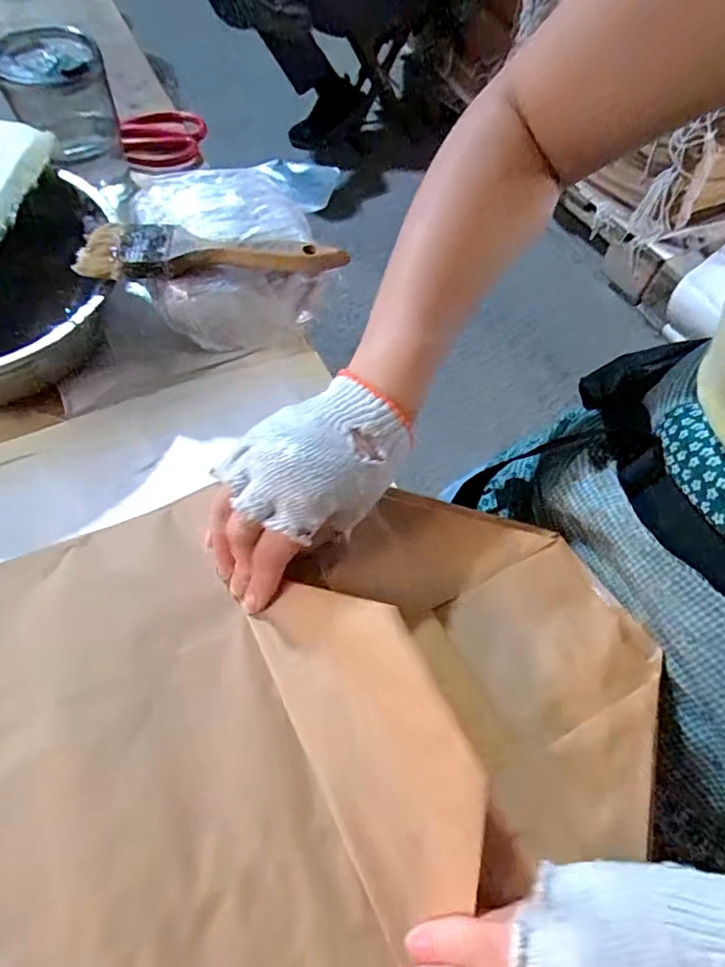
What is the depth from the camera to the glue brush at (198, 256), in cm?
36.5
